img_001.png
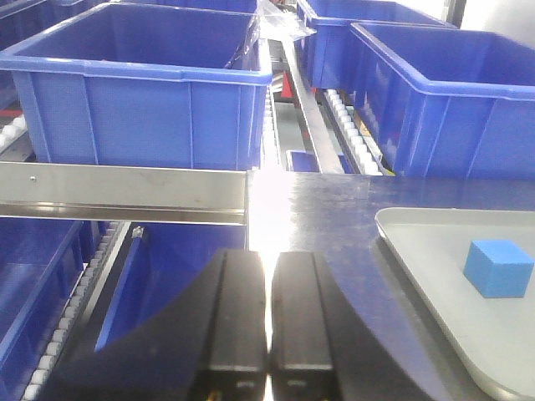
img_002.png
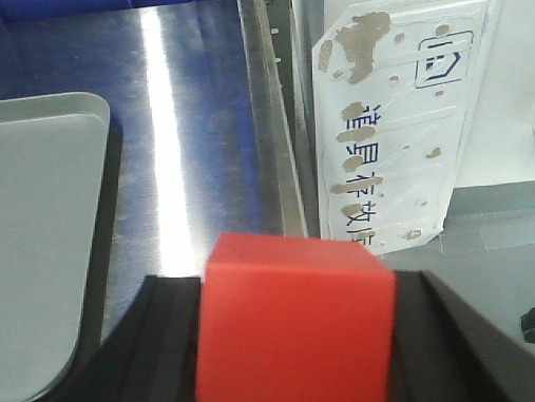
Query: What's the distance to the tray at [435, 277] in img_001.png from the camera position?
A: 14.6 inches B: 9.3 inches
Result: A
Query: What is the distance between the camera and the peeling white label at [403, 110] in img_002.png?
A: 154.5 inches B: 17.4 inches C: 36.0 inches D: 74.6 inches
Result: C
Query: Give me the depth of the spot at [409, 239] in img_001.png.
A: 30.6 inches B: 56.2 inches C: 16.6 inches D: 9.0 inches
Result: C
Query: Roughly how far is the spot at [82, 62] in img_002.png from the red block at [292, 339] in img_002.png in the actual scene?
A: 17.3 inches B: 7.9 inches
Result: A
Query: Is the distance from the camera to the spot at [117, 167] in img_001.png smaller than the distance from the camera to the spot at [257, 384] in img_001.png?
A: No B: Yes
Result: A
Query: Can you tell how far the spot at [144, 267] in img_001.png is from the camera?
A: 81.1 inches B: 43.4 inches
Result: B
